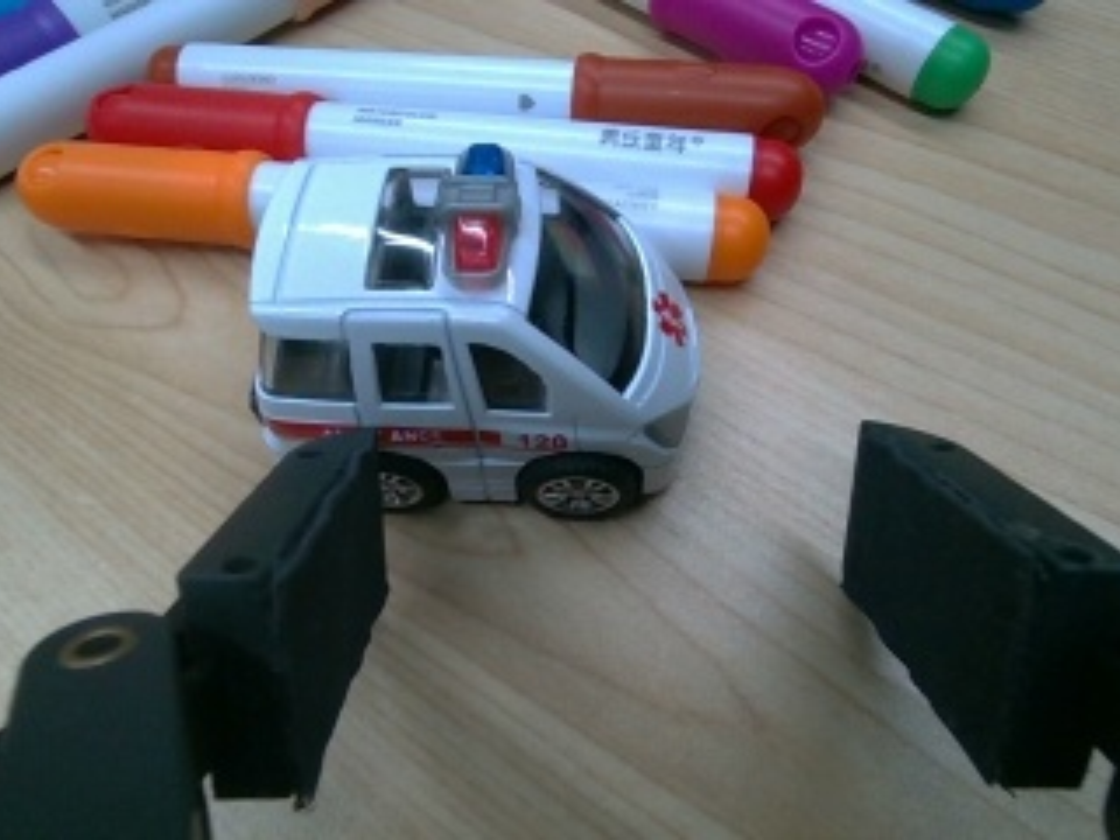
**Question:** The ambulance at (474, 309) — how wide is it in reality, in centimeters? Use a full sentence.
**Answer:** Side to side, the width of the ambulance at (474, 309) is about 5.3 cm.

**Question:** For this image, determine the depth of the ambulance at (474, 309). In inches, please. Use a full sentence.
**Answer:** The camera is separated from the ambulance at (474, 309) by 3.6 in.

